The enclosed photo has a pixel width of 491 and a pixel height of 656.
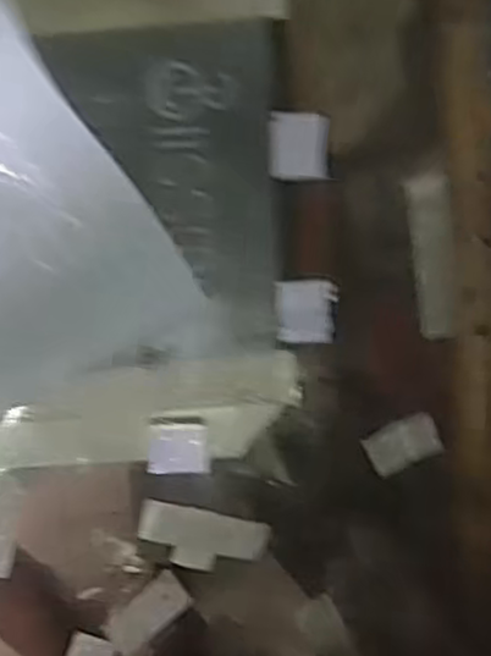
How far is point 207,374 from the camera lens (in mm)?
540

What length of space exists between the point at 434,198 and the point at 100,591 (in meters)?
0.320

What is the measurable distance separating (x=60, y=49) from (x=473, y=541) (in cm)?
40.3

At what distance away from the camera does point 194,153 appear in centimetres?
53.6

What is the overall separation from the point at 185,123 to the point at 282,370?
16.1 cm

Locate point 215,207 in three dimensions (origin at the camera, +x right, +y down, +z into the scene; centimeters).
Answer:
(-1.8, -7.3, 54.0)

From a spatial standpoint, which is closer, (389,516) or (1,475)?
(1,475)

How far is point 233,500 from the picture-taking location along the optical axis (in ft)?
1.772

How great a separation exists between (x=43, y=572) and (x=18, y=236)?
206 mm

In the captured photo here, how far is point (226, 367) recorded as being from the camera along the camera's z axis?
1.779 ft

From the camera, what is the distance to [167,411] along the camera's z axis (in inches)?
21.01

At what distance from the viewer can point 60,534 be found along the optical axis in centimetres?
52.6

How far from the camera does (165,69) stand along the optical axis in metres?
0.539

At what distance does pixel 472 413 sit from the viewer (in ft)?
1.884

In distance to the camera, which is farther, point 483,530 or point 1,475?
point 483,530

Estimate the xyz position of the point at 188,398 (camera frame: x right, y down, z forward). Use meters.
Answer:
(-0.035, 0.044, 0.536)

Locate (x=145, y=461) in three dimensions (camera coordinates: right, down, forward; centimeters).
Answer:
(-6.1, 8.1, 53.2)

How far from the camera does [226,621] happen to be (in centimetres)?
54.3

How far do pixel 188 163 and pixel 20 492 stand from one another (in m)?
0.223

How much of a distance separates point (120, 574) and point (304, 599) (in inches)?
4.65
